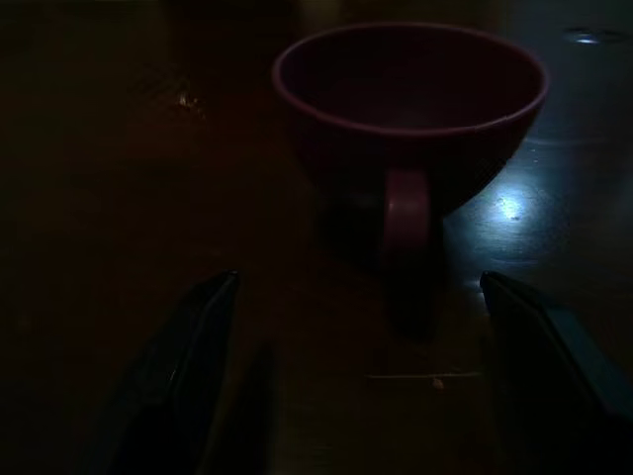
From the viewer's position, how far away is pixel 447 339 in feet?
0.445

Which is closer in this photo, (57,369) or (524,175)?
(57,369)

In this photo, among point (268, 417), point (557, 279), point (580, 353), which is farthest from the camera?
point (557, 279)

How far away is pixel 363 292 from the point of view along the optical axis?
0.151 m

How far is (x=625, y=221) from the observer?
0.176 m

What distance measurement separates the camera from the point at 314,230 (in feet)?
0.579

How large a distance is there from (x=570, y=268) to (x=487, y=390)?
0.069 metres

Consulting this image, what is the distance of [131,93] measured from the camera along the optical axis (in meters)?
0.280

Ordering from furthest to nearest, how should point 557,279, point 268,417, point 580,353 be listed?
point 557,279 → point 268,417 → point 580,353

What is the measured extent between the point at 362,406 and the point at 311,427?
0.054 feet

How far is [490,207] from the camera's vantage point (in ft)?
0.606

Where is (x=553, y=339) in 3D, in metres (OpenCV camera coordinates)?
(0.045, 0.020, 0.076)

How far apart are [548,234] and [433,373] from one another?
0.088 meters

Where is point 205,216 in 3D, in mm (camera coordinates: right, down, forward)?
(-51, -7, 187)

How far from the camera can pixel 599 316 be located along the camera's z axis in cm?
14.3

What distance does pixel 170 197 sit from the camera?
7.77 inches

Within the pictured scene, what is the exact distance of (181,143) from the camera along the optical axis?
232 millimetres

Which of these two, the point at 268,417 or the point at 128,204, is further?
the point at 128,204

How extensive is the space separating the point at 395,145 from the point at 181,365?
0.245ft

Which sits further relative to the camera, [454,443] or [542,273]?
[542,273]

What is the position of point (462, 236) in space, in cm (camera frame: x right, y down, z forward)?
(6.3, 0.2, 17.2)

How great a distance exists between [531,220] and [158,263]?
0.162m
